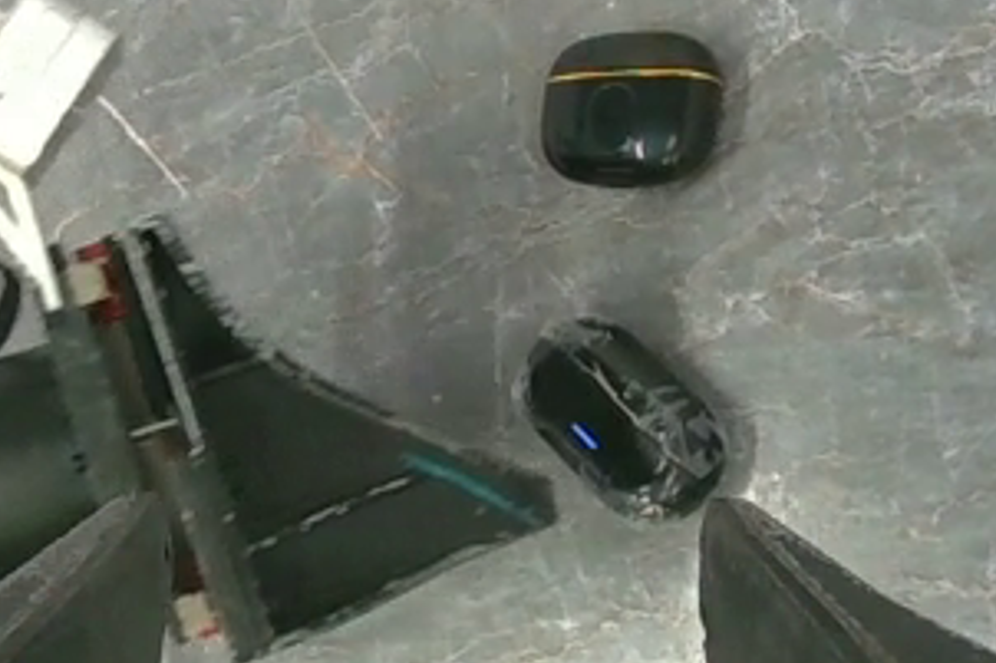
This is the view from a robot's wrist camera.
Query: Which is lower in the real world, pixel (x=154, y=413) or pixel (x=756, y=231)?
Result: pixel (x=756, y=231)
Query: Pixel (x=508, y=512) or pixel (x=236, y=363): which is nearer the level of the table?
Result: pixel (x=508, y=512)
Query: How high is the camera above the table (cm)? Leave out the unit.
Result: 34.9
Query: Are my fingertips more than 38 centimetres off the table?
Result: no
